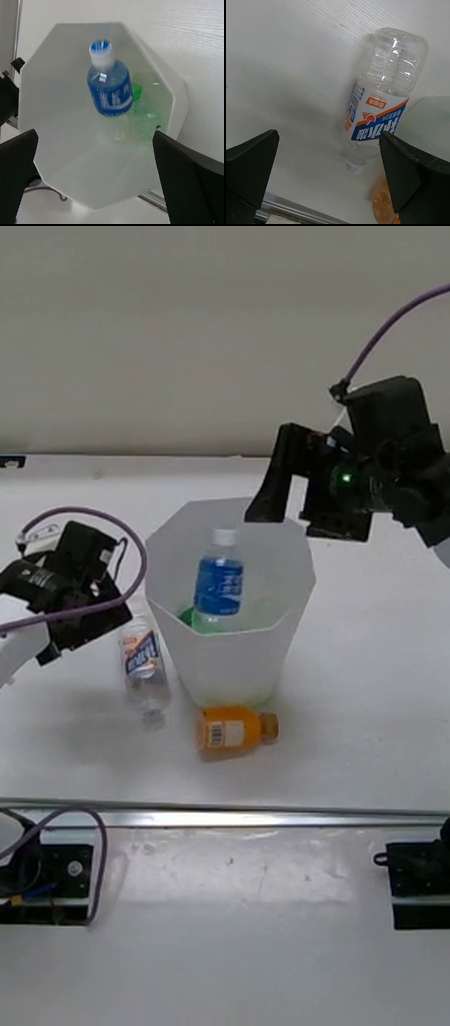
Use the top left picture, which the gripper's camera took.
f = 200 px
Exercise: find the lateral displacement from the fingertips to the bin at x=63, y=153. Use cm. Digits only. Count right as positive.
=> -5.7
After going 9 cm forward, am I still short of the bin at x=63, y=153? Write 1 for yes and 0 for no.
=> 0
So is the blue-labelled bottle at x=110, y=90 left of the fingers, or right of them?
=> right
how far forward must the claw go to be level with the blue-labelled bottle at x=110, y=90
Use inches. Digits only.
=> 4.2
